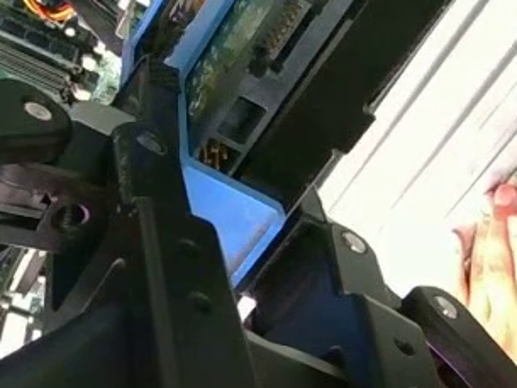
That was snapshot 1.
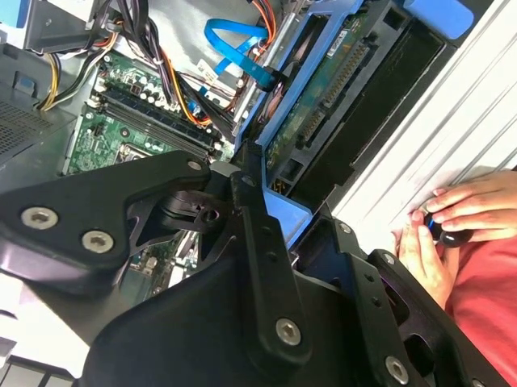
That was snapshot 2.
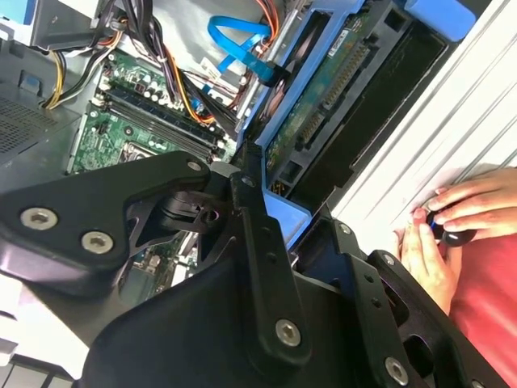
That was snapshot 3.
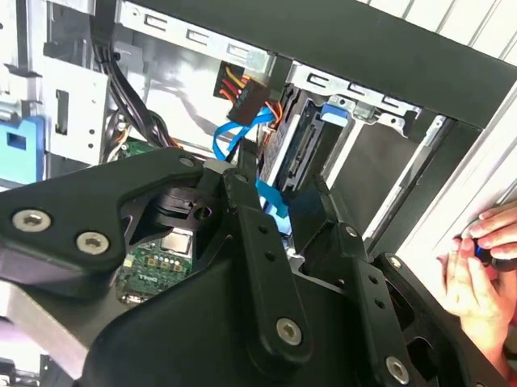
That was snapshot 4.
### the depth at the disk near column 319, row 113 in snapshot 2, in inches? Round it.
5

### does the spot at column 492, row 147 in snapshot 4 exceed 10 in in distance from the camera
Yes

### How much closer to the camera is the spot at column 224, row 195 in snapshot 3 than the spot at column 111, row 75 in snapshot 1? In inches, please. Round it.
11

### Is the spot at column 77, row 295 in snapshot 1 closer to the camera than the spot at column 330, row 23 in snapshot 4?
Yes

